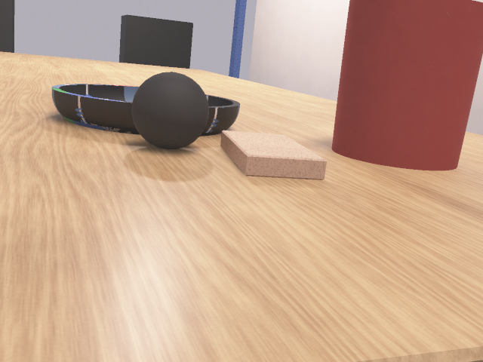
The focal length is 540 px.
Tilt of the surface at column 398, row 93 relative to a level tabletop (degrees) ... 89
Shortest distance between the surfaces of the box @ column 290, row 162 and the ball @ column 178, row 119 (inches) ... 0.5
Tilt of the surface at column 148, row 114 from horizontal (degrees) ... 89
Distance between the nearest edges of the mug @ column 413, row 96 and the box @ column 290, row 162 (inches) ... 1.5
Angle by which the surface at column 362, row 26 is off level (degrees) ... 89
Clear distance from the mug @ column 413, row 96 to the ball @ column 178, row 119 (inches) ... 3.6
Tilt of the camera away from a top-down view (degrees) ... 77
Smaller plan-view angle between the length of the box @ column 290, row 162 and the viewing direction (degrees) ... 13
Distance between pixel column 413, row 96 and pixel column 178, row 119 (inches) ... 5.4
